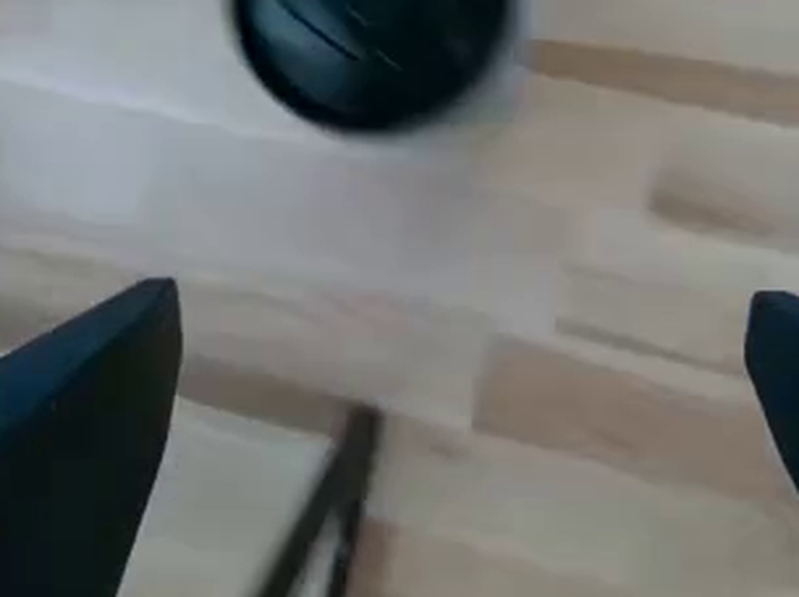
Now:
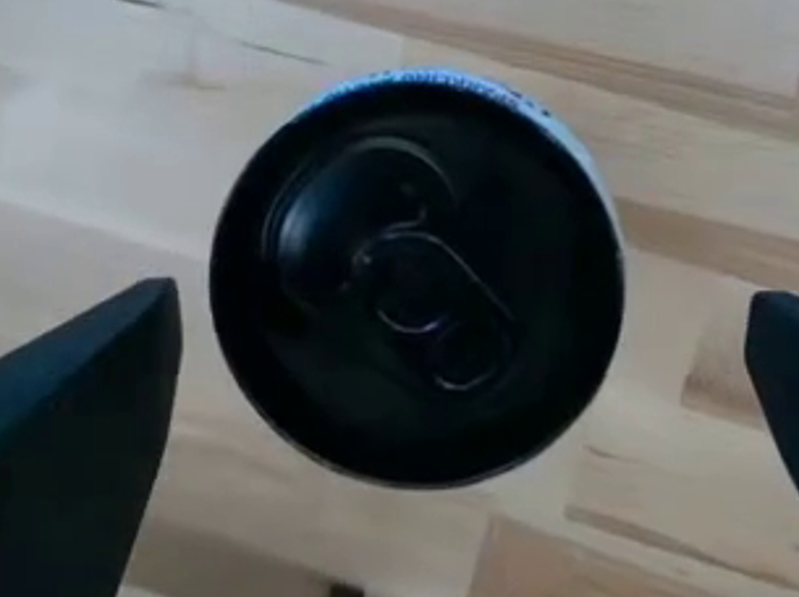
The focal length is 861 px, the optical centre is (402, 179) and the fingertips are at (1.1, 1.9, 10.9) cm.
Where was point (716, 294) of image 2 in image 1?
[671, 121]
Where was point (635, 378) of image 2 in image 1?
[607, 201]
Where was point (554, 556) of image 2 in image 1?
[548, 368]
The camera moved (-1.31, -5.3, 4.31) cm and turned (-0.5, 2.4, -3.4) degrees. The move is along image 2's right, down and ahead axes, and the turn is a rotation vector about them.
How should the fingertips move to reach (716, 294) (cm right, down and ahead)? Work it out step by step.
Same point in image 1: (671, 121)
Lens distortion: small
With the camera's turn undone = (671, 121) rotated by (0.5, -2.4, 3.4) degrees = (635, 129)
Parallax in y = 129 - 294 = -165 px
Pixels from centre = 129 - 179 = -50 px
Depth = (focal length * move down - pixels from centre * move ahead) / parallax = (861 * (-5.3) - (-50) * 4.31) / (-165) = (-4563.3 - (-215.5)) / (-165) = -4347.8 / (-165) = 26.4 cm
Right of the camera = (x - centre x) * depth / focal length = (716 - 402) * 26.4 / 861 = 9.6 cm
Down from the camera = (y - centre y) * depth / focal length = (294 - 179) * 26.4 / 861 = 3.5 cm
Offset = (right, down, depth) - fingertips = (9.6, 3.5, 26.4) - (1.1, 1.9, 10.9) = (8.5, 1.6, 15.5) cm
Between the fingers? no
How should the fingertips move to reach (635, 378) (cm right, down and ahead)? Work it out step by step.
Same point in image 1: (607, 201)
Lens distortion: small
With the camera's turn undone = (607, 201) rotated by (0.5, -2.4, 3.4) degrees = (568, 204)
Parallax in y = 204 - 378 = -174 px
Pixels from centre = 204 - 179 = 25 px
Depth = (focal length * move down - pixels from centre * move ahead) / parallax = (861 * (-5.3) - 25 * 4.31) / (-174) = (-4563.3 - 107.75) / (-174) = -4671.05 / (-174) = 26.8 cm
Right of the camera = (x - centre x) * depth / focal length = (635 - 402) * 26.8 / 861 = 7.3 cm
Down from the camera = (y - centre y) * depth / focal length = (378 - 179) * 26.8 / 861 = 6.2 cm
Offset = (right, down, depth) - fingertips = (7.3, 6.2, 26.8) - (1.1, 1.9, 10.9) = (6.2, 4.3, 15.9) cm
Between the fingers? no
